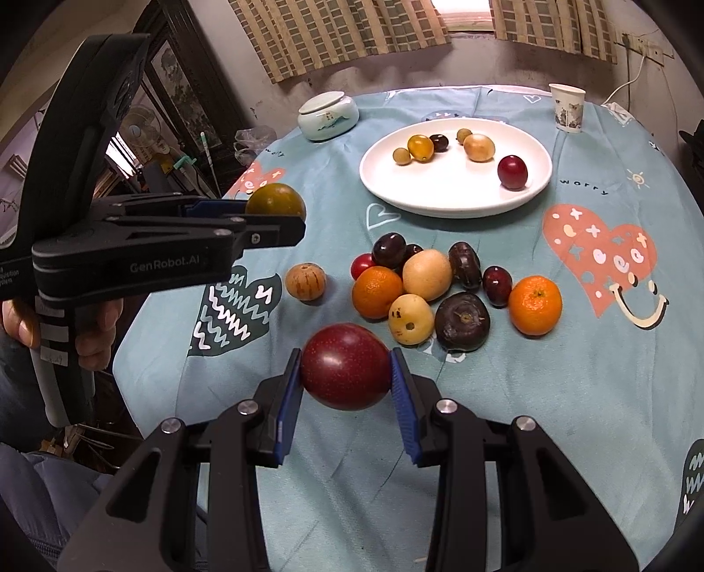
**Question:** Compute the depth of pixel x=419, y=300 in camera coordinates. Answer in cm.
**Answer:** 19.9 centimetres

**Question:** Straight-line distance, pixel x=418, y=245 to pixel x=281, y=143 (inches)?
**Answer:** 19.8 inches

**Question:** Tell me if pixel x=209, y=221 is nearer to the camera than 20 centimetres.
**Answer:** Yep

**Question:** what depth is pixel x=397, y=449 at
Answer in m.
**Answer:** 0.168 metres

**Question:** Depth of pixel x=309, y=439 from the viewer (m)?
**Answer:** 0.191 metres

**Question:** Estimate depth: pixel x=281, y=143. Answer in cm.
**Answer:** 58.2 centimetres

